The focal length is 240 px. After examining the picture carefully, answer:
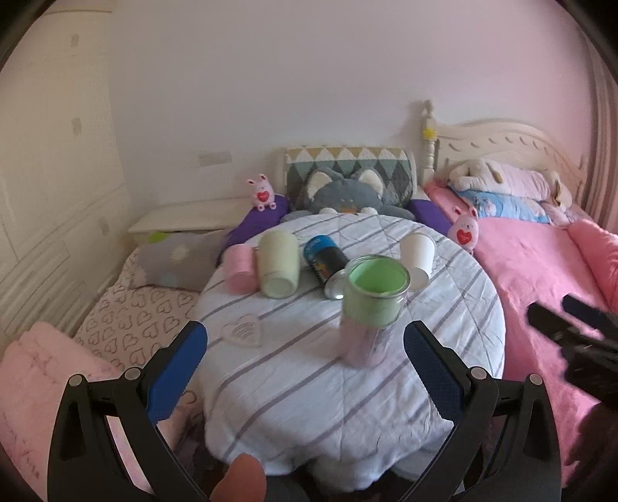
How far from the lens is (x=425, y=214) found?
0.927m

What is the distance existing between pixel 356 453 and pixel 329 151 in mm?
1251

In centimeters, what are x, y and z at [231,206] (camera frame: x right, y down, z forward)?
(-45.3, -29.9, 142.8)

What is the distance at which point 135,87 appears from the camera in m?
1.097

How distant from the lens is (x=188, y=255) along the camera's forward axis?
42.05 inches

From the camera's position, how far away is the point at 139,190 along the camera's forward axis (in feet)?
5.209

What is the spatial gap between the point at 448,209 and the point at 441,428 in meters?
1.035

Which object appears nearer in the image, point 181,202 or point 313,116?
point 313,116

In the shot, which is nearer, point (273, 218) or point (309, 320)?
point (309, 320)

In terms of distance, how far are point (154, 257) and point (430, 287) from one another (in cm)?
125.4

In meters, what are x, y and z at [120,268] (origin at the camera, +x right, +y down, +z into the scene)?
(-1.538, 0.122, 1.560)

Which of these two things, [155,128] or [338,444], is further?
[155,128]

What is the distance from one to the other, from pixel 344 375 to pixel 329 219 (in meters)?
0.427

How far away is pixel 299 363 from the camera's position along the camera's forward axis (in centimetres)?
28.2

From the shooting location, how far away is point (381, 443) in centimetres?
19.1

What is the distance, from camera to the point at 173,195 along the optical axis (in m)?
1.581

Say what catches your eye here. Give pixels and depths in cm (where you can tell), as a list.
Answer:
- upright green-and-pink glass cup (370,309)
- soft striped quilt (309,386): 25.5 cm

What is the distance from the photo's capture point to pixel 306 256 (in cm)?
42.3
